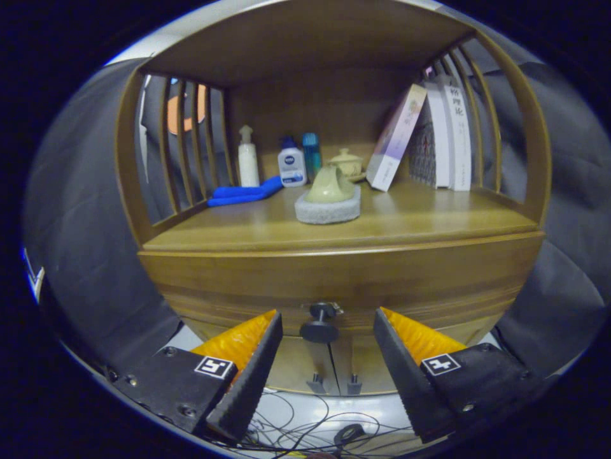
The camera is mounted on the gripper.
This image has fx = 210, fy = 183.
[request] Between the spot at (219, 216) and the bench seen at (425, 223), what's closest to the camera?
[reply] I'd say the bench seen at (425, 223).
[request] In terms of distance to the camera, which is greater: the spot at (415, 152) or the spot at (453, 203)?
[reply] That's the spot at (415, 152).
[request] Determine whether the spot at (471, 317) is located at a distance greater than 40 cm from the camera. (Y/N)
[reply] N.
